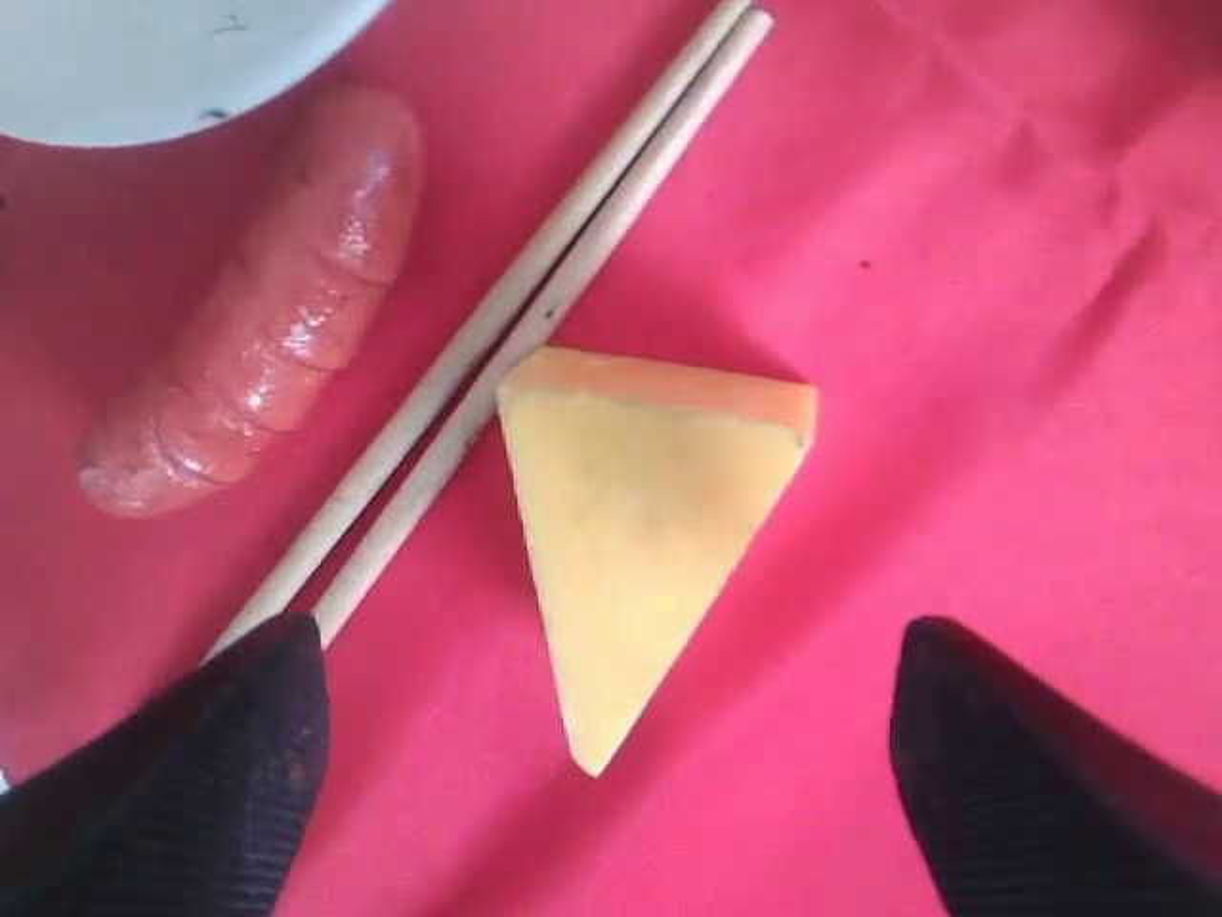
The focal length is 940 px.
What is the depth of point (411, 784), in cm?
20.7
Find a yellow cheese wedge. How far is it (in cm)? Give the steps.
Position in the image: (652, 467)
Opposite edges: (510, 461), (719, 592)
Size in pixels = √((719 − 510)² + (592 − 461)²) = 247 px
Real size ≈ 3.9 cm
Distance from the camera = focal length × real size / size in pixels = 940 × 3.9 / 247 = 14.8 cm
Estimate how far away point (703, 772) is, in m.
0.191
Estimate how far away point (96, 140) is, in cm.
13.3
